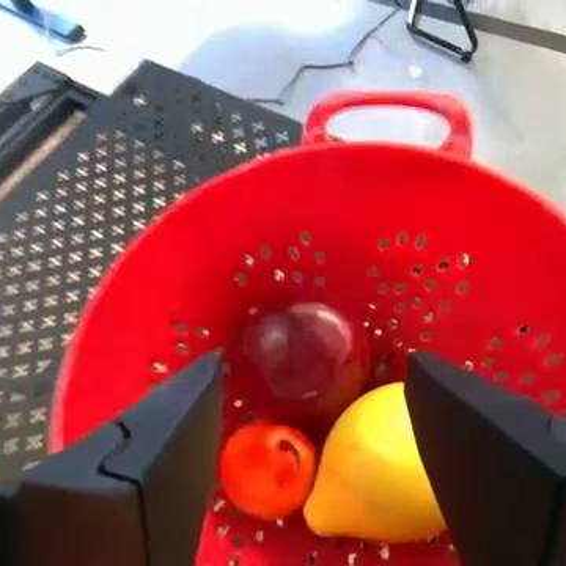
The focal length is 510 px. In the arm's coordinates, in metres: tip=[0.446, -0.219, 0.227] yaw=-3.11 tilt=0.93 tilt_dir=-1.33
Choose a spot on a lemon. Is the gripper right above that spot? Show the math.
Lemon: pixel (370, 503)
Where the gripper would land: (354, 428)
Error right in the picture ≈ 0.002 m
Error up in the picture ≈ -0.019 m
Picture right, in the arm's axes = (cos(yaw), sin(yaw)) = (cos(-3.11), sin(-3.11)) = (-1.000, -0.032)
Picture up, in the arm's axes = (-sin(yaw), cos(yaw)) = (0.032, -1.000)
Move = error right * picture right + error up * picture up = 0.002 * (-1.000, -0.032) + (-0.019) * (0.032, -1.000) = (-0.003, 0.019) m
New position = tip + move = (0.446, -0.219) + (-0.003, 0.019) = (0.443, -0.200) m
Length of the move = sqrt((-0.003)^2 + 0.019^2) = 0.019 m
Lined up (within 0.02 m)? 0.019 < 0.02, so yes
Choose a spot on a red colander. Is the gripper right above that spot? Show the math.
Red colander: pixel (374, 228)
Where the gripper would land: (354, 428)
Error right in the picture ≈ 0.013 m
Error up in the picture ≈ 0.069 m
Picture right, in the arm's axes = (cos(yaw), sin(yaw)) = (cos(-3.11), sin(-3.11)) = (-1.000, -0.032)
Picture up, in the arm's axes = (-sin(yaw), cos(yaw)) = (0.032, -1.000)
Move = error right * picture right + error up * picture up = 0.013 * (-1.000, -0.032) + 0.069 * (0.032, -1.000) = (-0.011, -0.069) m
New position = tip + move = (0.446, -0.219) + (-0.011, -0.069) = (0.435, -0.288) m
Length of the move = sqrt((-0.011)^2 + (-0.069)^2) = 0.070 m
Lined up (within 0.02 m)? 0.070 >= 0.02, so no
